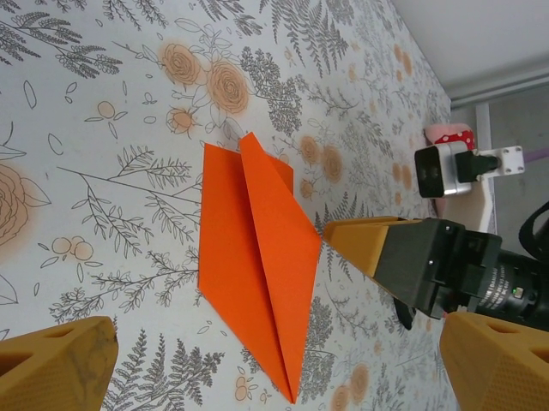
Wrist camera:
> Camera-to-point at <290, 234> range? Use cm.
25.2
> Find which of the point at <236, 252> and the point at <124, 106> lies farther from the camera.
point at <236, 252>
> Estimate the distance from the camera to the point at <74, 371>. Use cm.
7.6
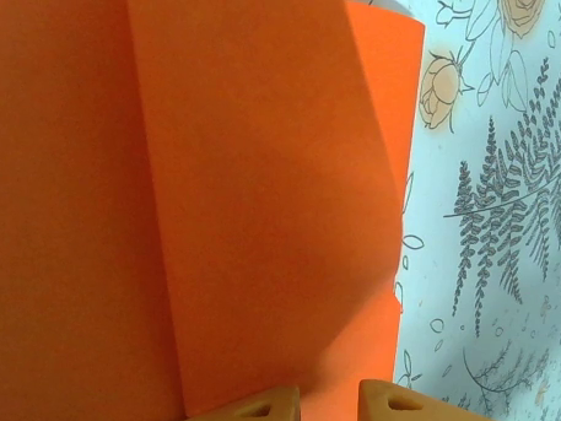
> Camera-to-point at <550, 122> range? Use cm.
17.7
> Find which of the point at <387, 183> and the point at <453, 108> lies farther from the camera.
point at <453, 108>
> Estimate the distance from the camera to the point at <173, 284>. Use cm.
7.0
